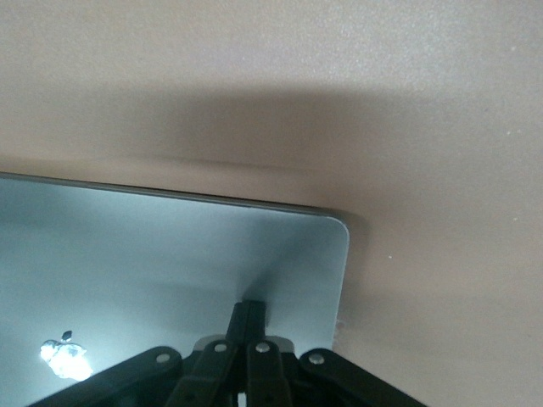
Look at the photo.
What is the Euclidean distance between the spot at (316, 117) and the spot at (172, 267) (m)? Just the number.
0.099
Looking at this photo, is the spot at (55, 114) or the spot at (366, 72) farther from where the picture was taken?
spot at (55, 114)
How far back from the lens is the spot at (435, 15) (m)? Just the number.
0.119
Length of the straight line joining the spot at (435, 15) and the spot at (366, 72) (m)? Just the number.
0.030
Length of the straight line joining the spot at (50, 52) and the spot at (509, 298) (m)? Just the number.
0.237
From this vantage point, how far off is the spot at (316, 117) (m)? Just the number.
0.137
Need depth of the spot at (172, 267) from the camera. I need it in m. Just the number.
0.162
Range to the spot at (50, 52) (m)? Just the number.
0.144
